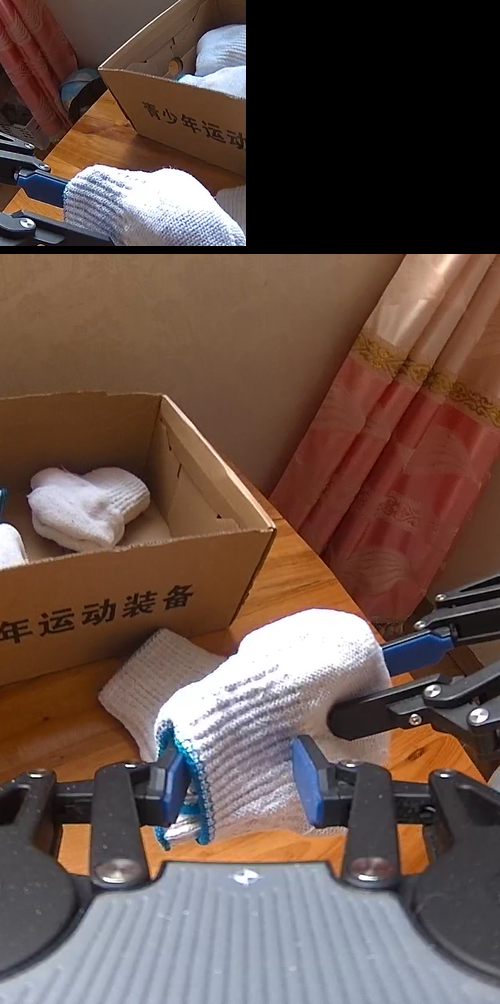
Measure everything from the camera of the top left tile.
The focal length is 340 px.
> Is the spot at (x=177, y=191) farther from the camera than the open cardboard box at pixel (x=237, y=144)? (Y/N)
N
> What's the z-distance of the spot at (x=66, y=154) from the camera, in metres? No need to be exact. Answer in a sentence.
The spot at (x=66, y=154) sits 0.48m from the camera.
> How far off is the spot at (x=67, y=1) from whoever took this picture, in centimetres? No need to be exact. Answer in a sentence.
Relative to the camera, the spot at (x=67, y=1) sits at a depth of 113cm.
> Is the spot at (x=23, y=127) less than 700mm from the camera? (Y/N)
N
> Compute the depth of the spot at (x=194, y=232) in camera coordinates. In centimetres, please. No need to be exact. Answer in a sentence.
Along the camera's viewing axis, the spot at (x=194, y=232) is 12cm out.
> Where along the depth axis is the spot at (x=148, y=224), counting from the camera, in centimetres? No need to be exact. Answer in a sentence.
Measured from the camera, the spot at (x=148, y=224) is 13cm away.
